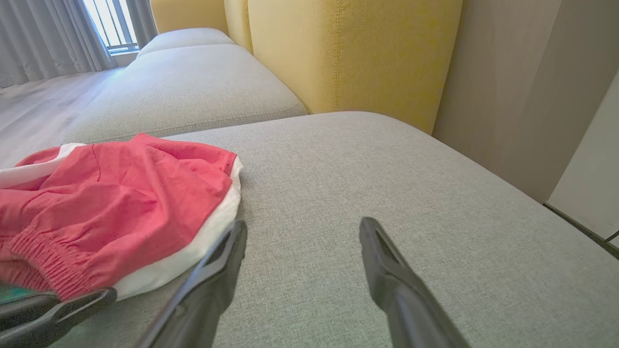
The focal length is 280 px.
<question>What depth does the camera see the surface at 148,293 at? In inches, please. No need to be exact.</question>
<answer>I'd say 7 in.</answer>
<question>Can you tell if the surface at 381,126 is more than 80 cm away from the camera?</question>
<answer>Nope.</answer>
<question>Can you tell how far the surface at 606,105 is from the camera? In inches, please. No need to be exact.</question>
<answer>Roughly 24 in.</answer>
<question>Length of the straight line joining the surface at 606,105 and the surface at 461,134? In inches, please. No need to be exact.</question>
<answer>About 12 in.</answer>
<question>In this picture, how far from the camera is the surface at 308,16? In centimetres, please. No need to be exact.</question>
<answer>The depth is 65 cm.</answer>
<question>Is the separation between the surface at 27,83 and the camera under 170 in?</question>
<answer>Yep.</answer>
